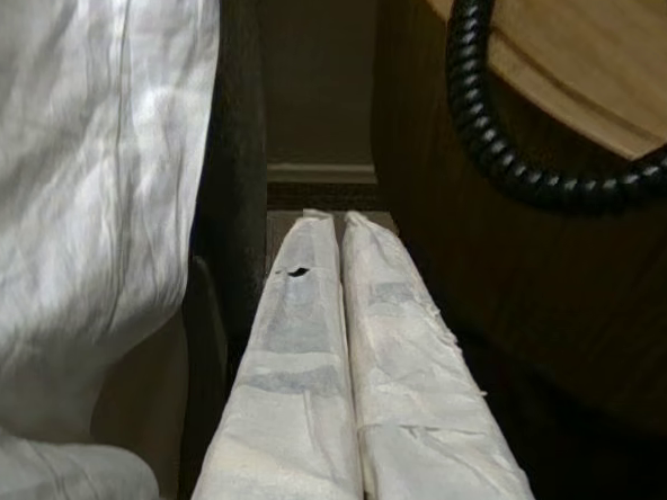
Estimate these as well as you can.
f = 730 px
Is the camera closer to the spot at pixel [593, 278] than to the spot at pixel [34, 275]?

no

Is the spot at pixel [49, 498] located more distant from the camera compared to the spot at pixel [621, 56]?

no

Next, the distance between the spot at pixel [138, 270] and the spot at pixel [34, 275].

approx. 47 millimeters

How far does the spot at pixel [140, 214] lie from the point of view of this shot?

approx. 279 millimeters

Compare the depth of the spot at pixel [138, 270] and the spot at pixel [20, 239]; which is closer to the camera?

the spot at pixel [20, 239]

